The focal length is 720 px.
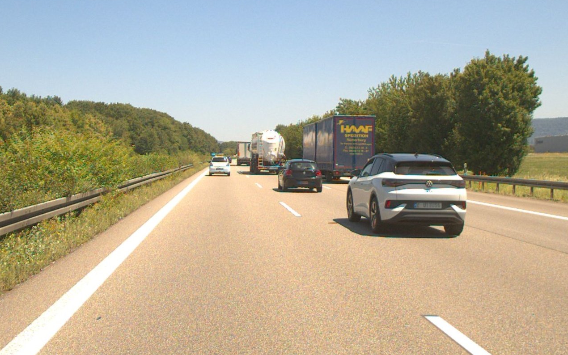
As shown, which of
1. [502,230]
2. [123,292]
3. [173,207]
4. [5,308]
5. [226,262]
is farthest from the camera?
[173,207]

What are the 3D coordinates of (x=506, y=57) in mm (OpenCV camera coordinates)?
(16096, -8334, 53347)

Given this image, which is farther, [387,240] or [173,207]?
[173,207]

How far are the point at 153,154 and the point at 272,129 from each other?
2624 centimetres

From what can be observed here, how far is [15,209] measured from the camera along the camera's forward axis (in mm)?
10314

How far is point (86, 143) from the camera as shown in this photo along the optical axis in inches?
689

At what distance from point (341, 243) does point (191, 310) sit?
20.3ft

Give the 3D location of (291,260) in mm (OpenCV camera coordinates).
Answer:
(110, 1182, 10801)

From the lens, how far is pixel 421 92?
210 feet

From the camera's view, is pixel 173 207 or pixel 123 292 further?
pixel 173 207

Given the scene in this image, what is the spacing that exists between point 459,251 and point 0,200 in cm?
735

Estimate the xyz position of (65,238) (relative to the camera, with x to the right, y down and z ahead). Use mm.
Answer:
(-3559, 942, 11603)

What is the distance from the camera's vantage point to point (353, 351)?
580 cm

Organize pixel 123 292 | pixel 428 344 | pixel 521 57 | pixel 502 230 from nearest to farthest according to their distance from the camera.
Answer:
pixel 428 344, pixel 123 292, pixel 502 230, pixel 521 57

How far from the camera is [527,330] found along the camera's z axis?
6651mm

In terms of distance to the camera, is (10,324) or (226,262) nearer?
(10,324)

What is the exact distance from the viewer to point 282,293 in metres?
8.28

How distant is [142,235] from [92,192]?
279cm

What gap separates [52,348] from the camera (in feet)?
18.6

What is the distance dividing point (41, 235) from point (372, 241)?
6.04 meters

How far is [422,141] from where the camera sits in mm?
61576

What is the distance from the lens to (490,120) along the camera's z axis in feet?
166

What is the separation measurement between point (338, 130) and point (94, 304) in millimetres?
36028
